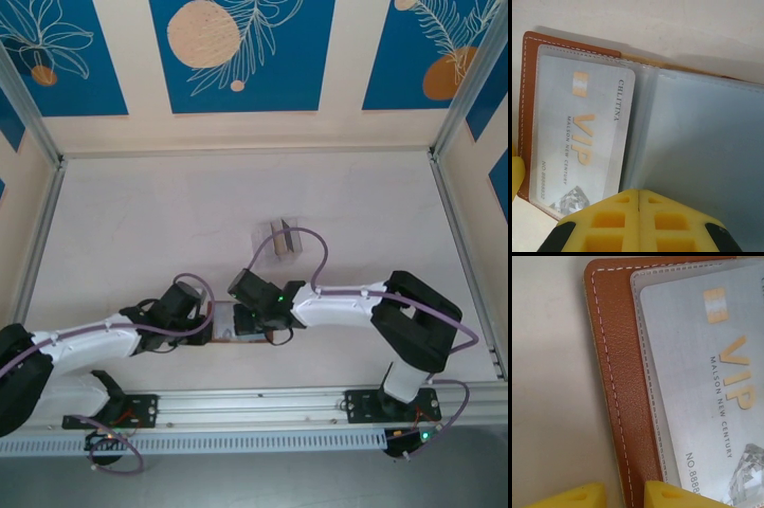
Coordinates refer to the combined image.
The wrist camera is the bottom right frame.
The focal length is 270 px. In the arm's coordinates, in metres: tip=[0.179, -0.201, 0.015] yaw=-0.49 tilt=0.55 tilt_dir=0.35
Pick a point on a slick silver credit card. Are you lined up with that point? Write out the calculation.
Slick silver credit card: pixel (722, 386)
Going straight down, the gripper lands at: (623, 494)
Gap right in the picture ≈ 0.037 m
Gap up in the picture ≈ 0.037 m
Picture right, in the arm's axes = (cos(yaw), sin(yaw)) = (cos(-0.49), sin(-0.49)) = (0.882, -0.471)
Picture up, in the arm's axes = (-sin(yaw), cos(yaw)) = (0.471, 0.882)
Move = gap right · picture right + gap up · picture up = 0.037 · (0.882, -0.471) + 0.037 · (0.471, 0.882) = (0.050, 0.015) m
Goal = tip + move = (0.179, -0.201) + (0.050, 0.015) = (0.229, -0.186) m
Length of the move = √(0.050² + 0.015²) = 0.052 m
Lined up (within 0.02 m)? 0.052 ≥ 0.02, so no
